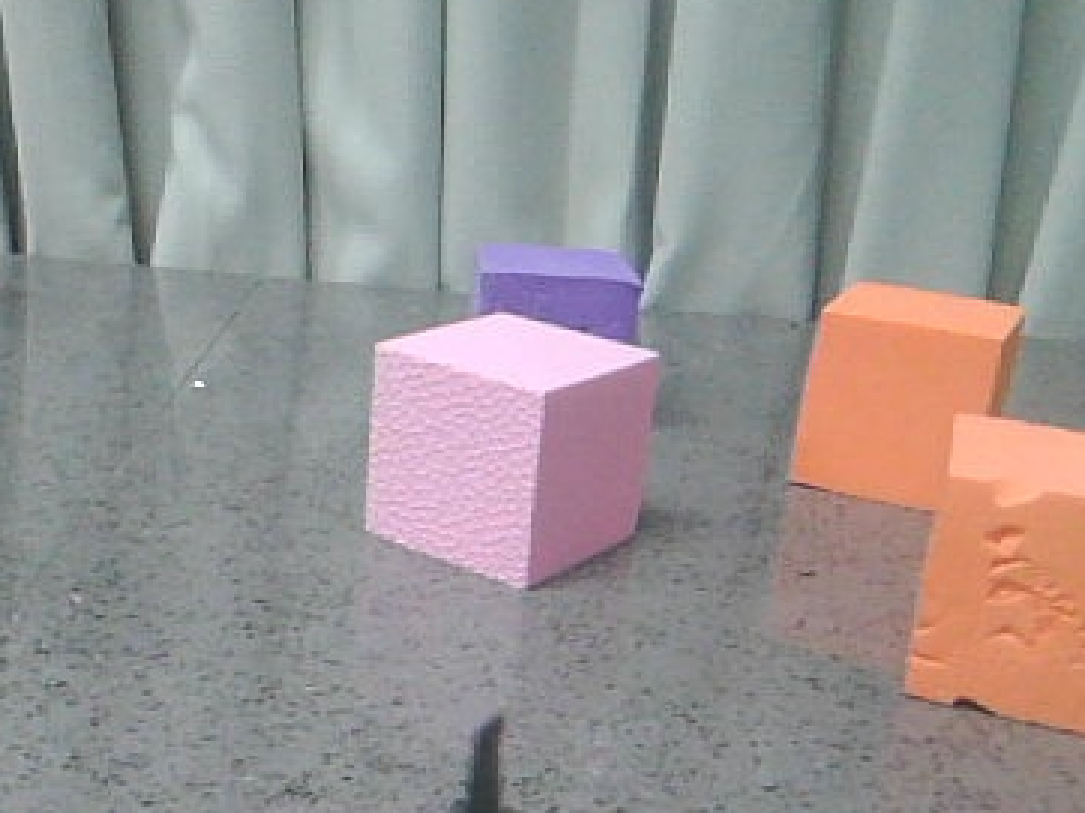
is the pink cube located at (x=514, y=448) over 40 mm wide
Yep.
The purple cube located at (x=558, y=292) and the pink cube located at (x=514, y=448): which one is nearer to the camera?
The pink cube.
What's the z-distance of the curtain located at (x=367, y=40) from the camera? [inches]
Approx. 28.5 in.
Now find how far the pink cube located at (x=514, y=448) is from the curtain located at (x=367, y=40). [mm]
Approx. 389 mm.
